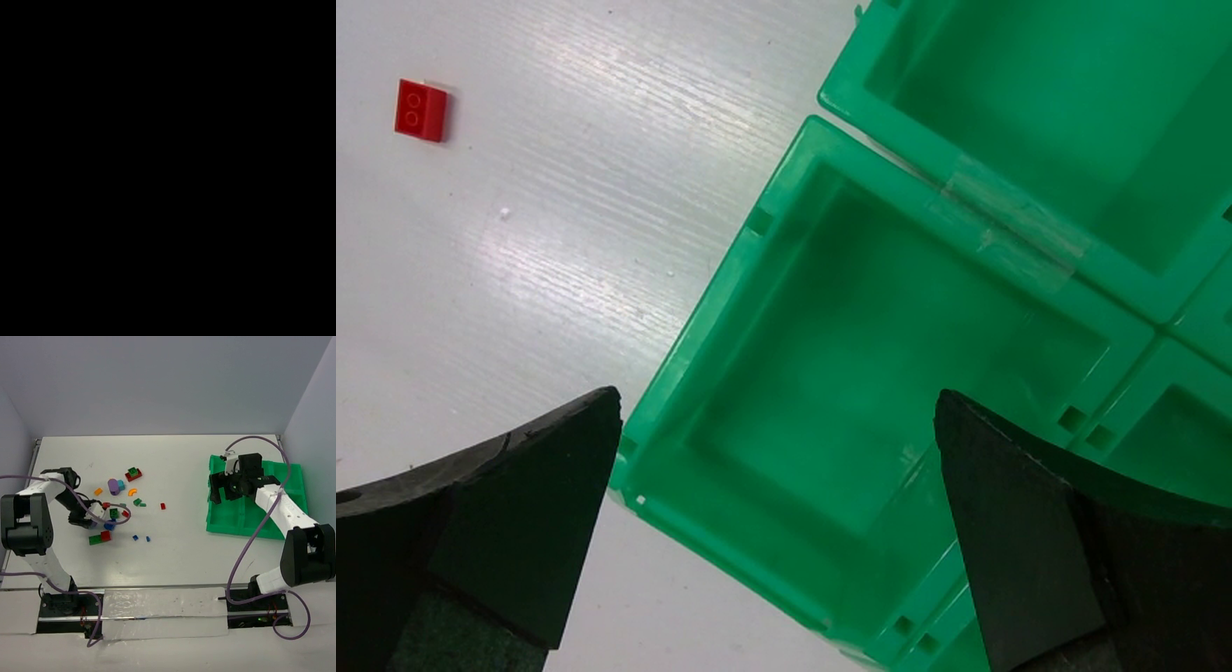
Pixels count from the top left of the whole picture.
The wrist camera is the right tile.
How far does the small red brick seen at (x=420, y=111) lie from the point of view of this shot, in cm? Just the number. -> 25.1
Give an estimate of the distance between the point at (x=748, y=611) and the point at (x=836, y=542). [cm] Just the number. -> 6.5
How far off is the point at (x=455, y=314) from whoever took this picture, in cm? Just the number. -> 27.5
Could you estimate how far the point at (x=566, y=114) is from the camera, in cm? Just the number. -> 24.8
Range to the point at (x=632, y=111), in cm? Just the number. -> 24.4
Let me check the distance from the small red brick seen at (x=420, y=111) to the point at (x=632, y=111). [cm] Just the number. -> 10.1
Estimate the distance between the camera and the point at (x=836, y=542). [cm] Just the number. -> 26.1
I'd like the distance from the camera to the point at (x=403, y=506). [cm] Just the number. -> 7.1
